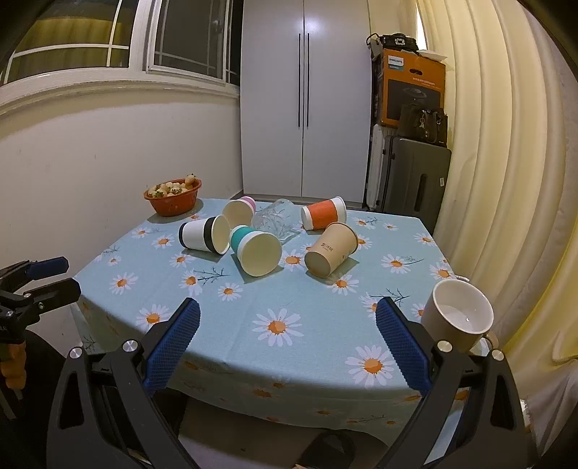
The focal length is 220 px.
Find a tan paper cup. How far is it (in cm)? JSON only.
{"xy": [331, 248], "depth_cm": 34.9}
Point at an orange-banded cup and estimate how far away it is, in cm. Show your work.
Pixel: (324, 213)
Opposite edges: (302, 221), (345, 208)
Apparent size = sqrt((345 - 302)^2 + (221 - 208)^2) = 45 px
True size: about 10.3 cm
Depth = focal length * true size / apparent size = 220 * 10.3 / 45 = 50.4 cm
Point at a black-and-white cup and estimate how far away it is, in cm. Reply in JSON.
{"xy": [202, 235], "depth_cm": 39.4}
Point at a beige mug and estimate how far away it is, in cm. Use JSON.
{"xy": [457, 316], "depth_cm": 23.8}
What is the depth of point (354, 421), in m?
0.252
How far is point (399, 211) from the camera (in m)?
1.186
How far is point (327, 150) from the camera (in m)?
1.583
